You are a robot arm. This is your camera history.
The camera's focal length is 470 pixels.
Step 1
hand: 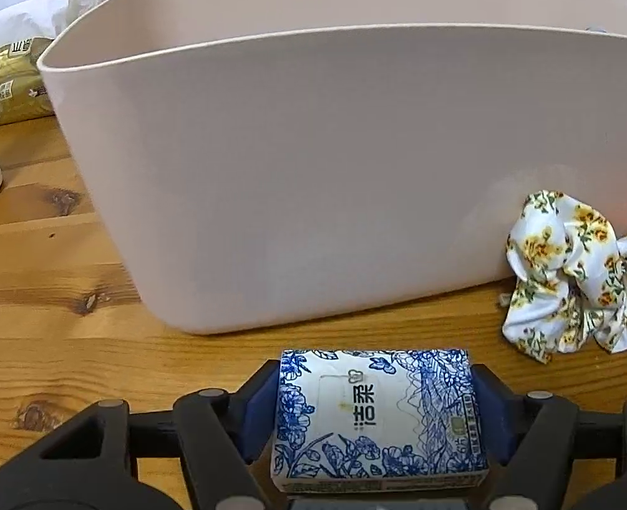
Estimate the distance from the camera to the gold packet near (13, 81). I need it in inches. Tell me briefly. 14.9 inches from the camera.
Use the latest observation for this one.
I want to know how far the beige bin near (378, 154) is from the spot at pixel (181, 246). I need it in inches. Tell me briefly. My estimate is 2.6 inches.
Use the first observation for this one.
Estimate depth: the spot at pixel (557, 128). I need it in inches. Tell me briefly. 5.1 inches.
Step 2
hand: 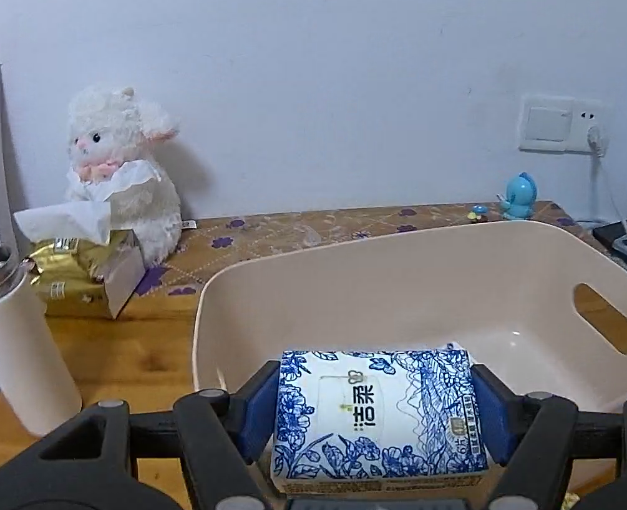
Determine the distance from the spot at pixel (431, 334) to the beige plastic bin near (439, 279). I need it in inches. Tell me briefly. Somewhere around 2.1 inches.
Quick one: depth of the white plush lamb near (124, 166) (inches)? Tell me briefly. Looks like 20.5 inches.
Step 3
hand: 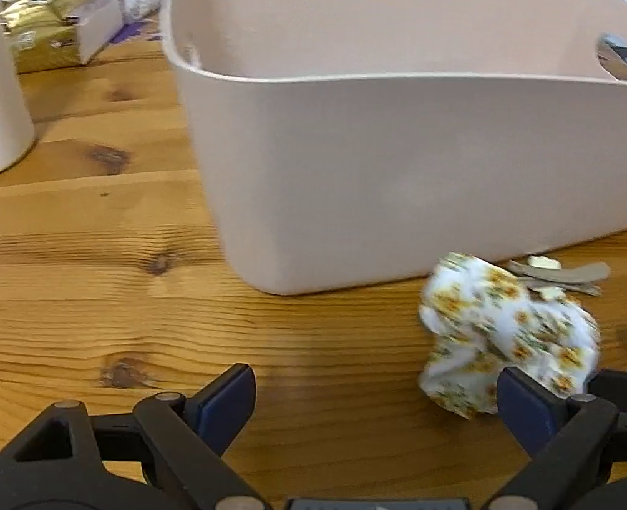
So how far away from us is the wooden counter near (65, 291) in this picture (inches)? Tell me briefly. It's 8.7 inches away.
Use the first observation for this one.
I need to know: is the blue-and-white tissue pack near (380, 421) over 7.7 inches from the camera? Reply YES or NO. NO
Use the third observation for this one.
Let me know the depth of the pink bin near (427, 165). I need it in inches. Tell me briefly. 6.0 inches or so.
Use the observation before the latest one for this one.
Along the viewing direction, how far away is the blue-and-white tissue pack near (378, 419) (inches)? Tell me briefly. Somewhere near 4.8 inches.
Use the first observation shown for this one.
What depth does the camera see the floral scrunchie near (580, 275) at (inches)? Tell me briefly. Roughly 5.3 inches.
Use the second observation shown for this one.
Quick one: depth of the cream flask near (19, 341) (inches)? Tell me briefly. 11.5 inches from the camera.
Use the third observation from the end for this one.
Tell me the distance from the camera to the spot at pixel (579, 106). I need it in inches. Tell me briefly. 4.9 inches.
